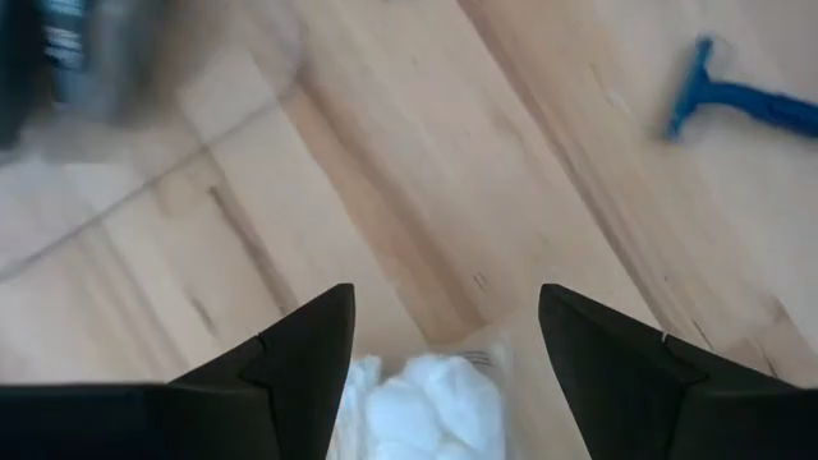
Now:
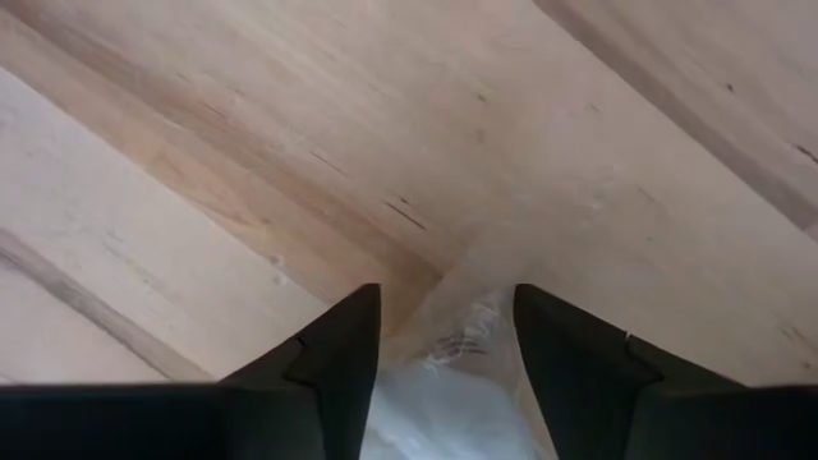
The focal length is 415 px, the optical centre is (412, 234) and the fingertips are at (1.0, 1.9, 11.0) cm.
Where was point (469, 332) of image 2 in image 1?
[490, 350]
